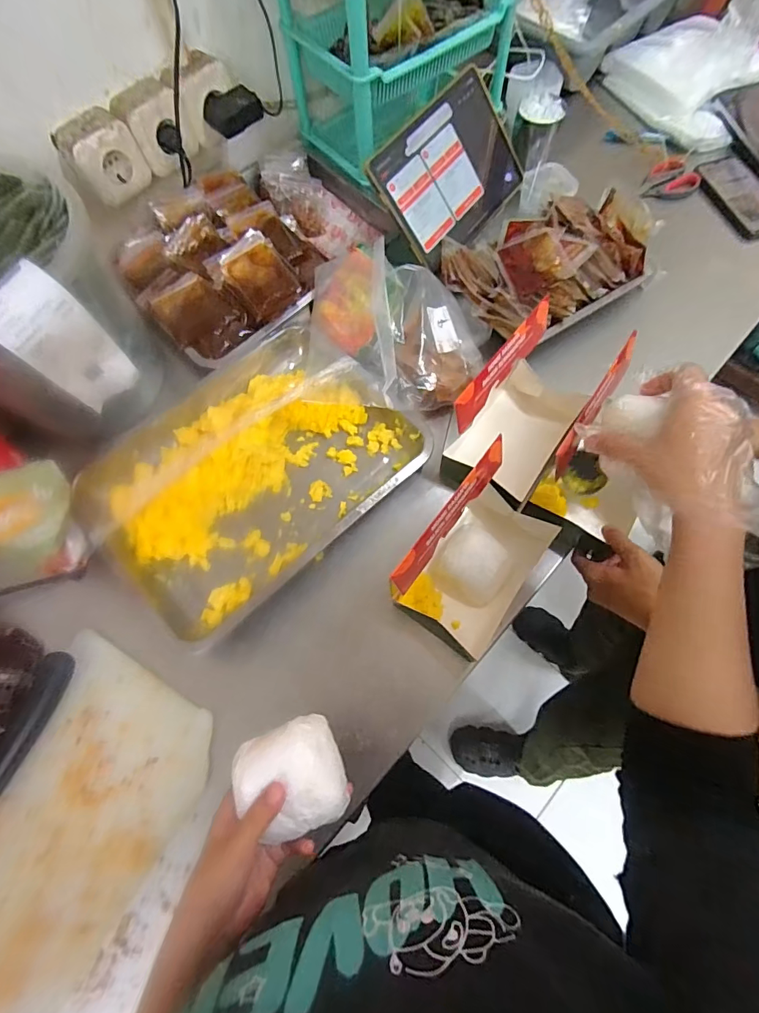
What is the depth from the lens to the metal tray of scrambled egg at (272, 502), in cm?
56.8
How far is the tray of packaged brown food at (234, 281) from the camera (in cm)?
66.0
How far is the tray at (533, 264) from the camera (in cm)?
62.7
